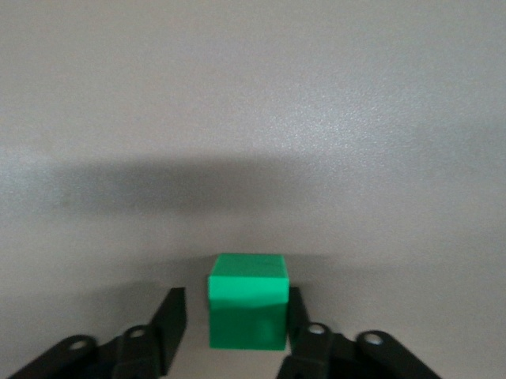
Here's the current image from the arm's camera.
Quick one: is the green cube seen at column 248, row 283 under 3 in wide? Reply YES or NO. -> YES
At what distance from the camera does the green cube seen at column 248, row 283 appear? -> Approx. 13.5 cm
